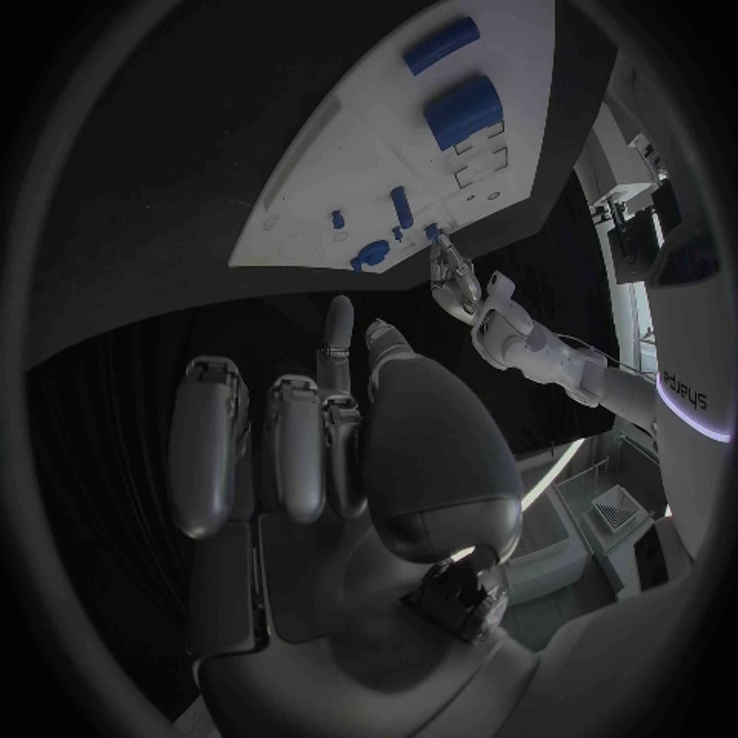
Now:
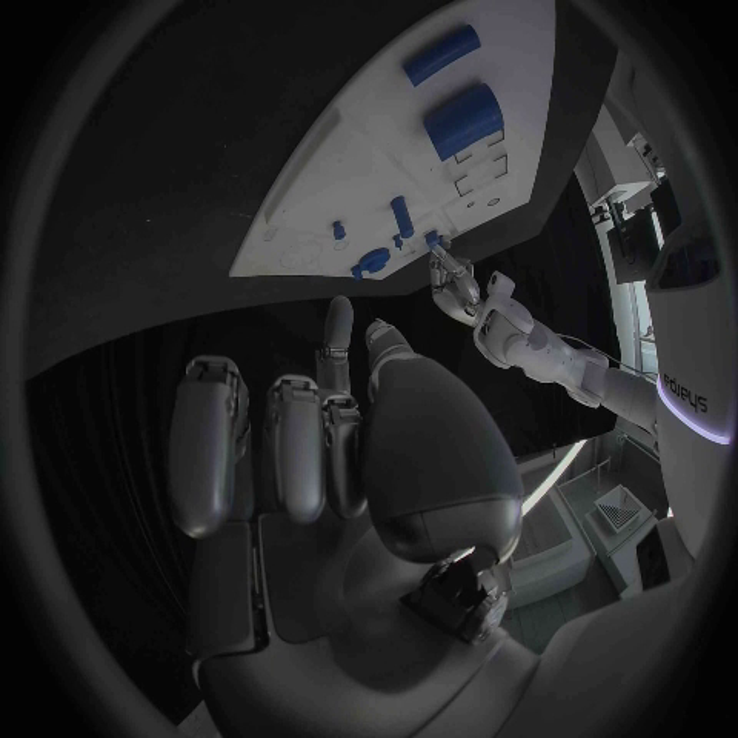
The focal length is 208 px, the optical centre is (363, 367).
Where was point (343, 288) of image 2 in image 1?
[343, 280]
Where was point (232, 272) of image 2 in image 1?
[232, 262]
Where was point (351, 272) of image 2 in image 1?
[350, 265]
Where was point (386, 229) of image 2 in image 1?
[386, 221]
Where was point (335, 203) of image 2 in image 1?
[335, 192]
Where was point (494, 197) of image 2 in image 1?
[494, 191]
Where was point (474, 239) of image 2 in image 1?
[474, 234]
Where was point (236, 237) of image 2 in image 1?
[235, 226]
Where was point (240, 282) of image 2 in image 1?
[239, 271]
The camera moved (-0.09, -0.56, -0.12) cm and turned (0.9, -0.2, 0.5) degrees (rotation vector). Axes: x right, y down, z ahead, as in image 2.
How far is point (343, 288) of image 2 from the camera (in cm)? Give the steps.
Same point in image 1: (343, 280)
Lens distortion: too large to triangulate
Depth by eye ≈ 47.7 cm
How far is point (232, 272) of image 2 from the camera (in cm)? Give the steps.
Same point in image 1: (232, 262)
Lens distortion: too large to triangulate
Depth by eye ≈ 22.7 cm
